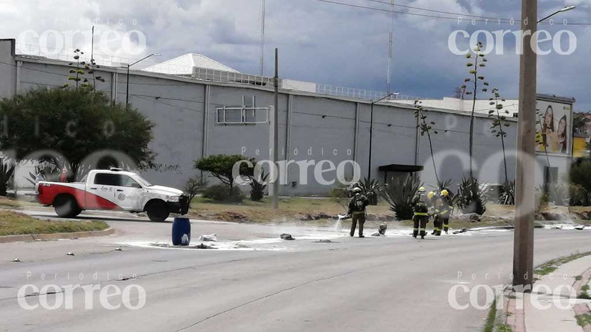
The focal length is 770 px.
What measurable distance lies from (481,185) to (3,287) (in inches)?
1503

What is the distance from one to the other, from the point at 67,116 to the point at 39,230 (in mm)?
20767

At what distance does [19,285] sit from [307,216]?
2499cm

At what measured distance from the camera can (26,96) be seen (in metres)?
41.7

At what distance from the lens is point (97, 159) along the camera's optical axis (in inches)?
1672

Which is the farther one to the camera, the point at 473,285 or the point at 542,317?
the point at 473,285

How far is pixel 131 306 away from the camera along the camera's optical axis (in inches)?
402

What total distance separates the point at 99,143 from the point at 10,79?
17.9 metres

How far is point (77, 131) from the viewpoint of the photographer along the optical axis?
40.8m

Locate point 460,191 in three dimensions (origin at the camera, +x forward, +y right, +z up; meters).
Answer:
(44.25, 9.42, -1.44)

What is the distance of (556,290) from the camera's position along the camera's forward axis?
41.6ft

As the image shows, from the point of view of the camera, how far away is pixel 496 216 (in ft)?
137

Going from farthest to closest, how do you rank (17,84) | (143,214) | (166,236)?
(17,84) → (143,214) → (166,236)

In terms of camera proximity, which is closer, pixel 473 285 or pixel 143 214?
pixel 473 285

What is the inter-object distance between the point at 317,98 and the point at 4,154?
33.4 m

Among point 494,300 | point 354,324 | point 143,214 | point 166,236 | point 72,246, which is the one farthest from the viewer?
point 143,214

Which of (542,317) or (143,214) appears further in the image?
(143,214)

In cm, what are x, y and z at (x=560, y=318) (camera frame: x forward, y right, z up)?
(1000, 343, -197)

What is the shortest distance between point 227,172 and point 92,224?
31.2 metres

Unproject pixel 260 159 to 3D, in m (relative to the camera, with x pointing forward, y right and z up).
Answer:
(68.56, -3.14, 0.59)

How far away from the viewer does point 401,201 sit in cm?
3684

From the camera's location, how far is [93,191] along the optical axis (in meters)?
28.6

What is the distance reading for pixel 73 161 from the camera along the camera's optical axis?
4200 cm
